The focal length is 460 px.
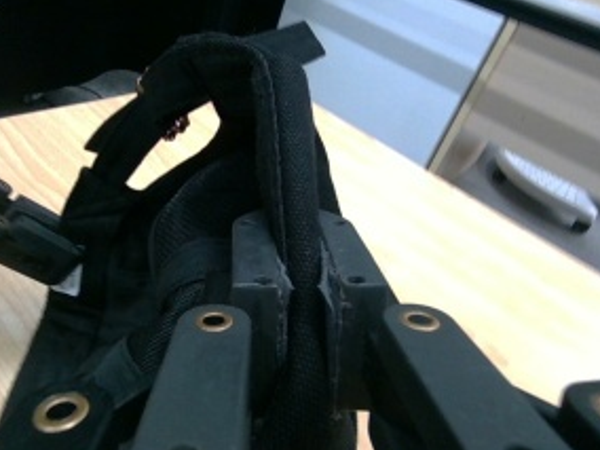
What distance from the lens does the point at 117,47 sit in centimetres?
123.7

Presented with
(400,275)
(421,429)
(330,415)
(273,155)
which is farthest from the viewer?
(400,275)

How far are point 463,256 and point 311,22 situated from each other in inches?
50.05

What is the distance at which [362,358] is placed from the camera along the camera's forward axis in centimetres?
8.3

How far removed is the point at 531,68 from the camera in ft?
4.090

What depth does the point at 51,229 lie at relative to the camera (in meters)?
0.206

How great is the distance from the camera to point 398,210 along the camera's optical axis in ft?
1.412

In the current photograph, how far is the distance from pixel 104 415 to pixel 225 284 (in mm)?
37

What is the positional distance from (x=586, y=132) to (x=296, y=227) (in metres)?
1.382

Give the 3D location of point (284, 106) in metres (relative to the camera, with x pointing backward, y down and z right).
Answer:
(-0.113, -0.029, -0.004)

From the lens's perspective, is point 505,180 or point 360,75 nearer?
point 360,75

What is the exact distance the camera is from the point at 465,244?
42.0 centimetres

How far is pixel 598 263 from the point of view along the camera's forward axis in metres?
1.565

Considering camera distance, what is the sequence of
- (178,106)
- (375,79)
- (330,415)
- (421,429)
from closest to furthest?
1. (421,429)
2. (330,415)
3. (178,106)
4. (375,79)

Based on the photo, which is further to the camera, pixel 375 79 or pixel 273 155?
pixel 375 79

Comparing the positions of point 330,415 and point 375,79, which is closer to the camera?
point 330,415

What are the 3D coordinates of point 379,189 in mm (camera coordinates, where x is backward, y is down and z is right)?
(-450, -34, 74)

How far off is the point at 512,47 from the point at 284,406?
1374mm

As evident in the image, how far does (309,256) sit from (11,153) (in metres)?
0.334

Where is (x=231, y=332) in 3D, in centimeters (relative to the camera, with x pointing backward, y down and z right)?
(-6.9, 1.6, -1.0)

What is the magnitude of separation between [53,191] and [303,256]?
0.285 meters

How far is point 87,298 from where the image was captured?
22.7cm

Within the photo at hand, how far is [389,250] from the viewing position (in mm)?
380
